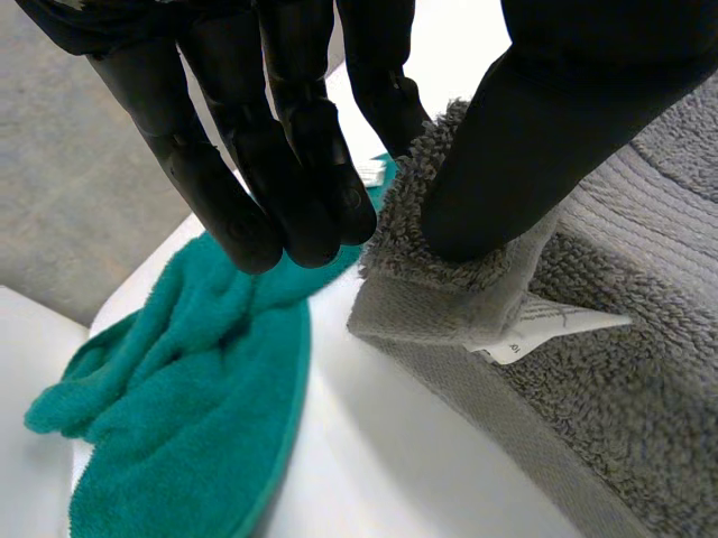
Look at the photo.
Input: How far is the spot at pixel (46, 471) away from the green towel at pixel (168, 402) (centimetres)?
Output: 13.1 cm
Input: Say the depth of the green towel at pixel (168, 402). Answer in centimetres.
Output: 29.9 cm
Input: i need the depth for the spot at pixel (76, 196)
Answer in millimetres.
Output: 526 mm
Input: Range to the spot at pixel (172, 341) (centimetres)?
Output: 31.1 cm
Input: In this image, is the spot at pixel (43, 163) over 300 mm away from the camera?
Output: Yes
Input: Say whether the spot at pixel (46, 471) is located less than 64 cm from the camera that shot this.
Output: Yes
